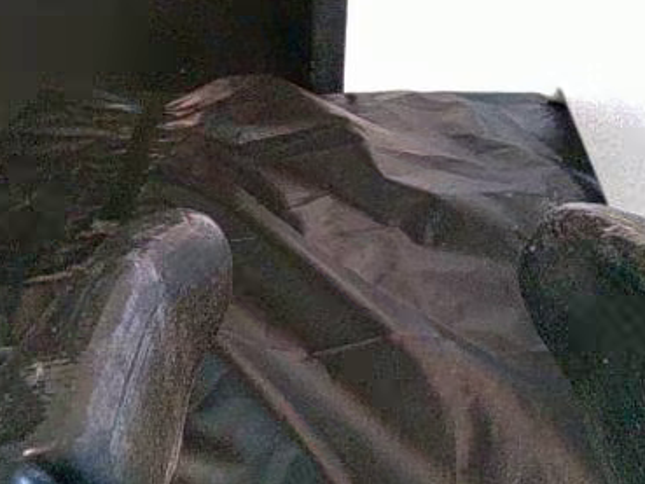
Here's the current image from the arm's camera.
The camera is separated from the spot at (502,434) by twenty-seven centimetres.
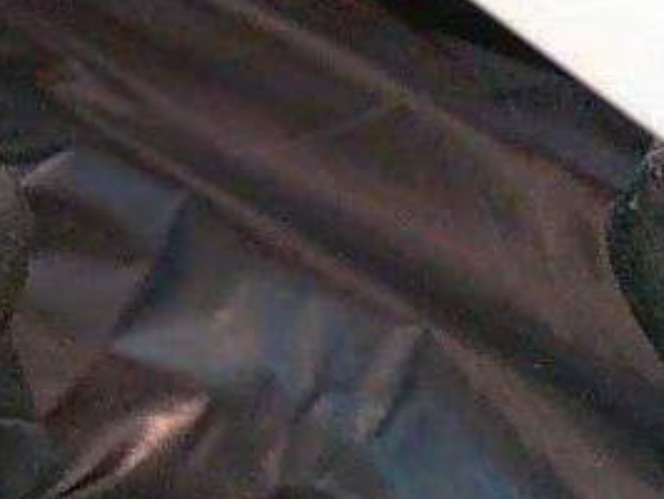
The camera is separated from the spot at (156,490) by twenty-two centimetres.
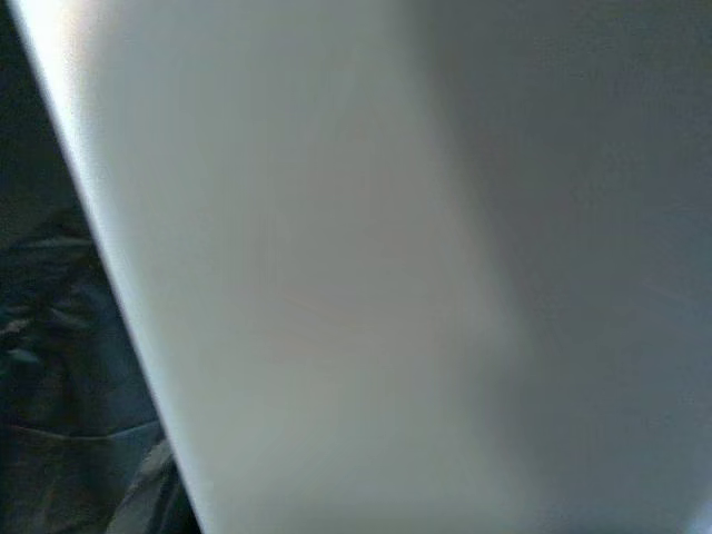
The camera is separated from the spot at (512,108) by five centimetres.
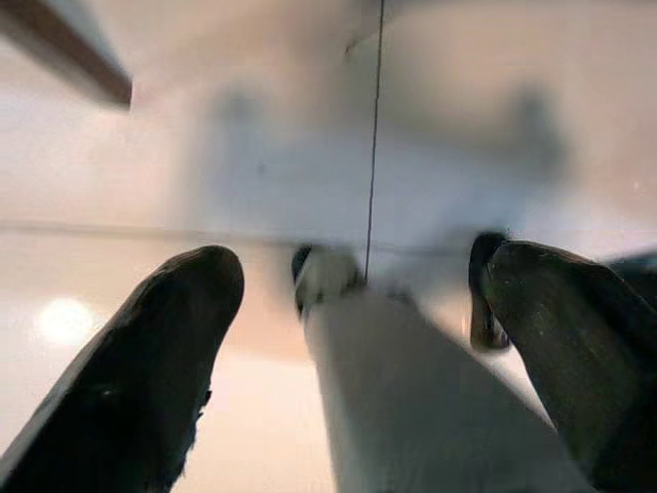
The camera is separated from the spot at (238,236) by sixty centimetres.
